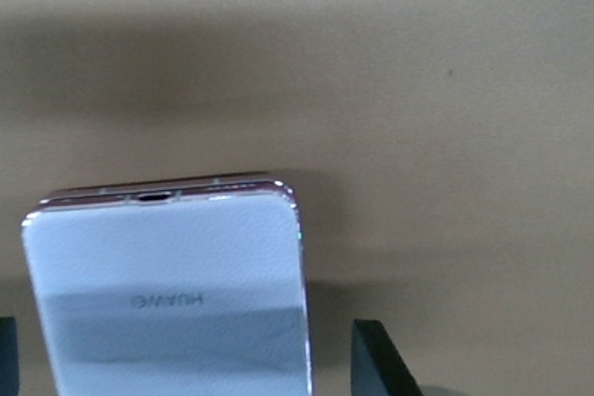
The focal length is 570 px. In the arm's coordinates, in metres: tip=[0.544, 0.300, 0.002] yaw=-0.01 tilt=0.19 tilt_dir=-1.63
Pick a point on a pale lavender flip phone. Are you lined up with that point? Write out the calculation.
Pale lavender flip phone: at (173, 316)
Spot straight below the gripper: (185, 333)
Error right in the picture ≈ -0.002 m
Error up in the picture ≈ 0.011 m
Picture right, in the arm's axes = (cos(yaw), sin(yaw)) = (cos(-0.01), sin(-0.01)) = (1.000, -0.010)
Picture up, in the arm's axes = (-sin(yaw), cos(yaw)) = (0.010, 1.000)
Move = error right · picture right + error up · picture up = -0.002 · (1.000, -0.010) + 0.011 · (0.010, 1.000) = (-0.002, 0.011) m
Goal = tip + move = (0.544, 0.300) + (-0.002, 0.011) = (0.542, 0.311) m
Length of the move = √((-0.002)² + 0.011²) = 0.011 m
Lined up (within 0.02 m)? 0.011 < 0.02, so yes
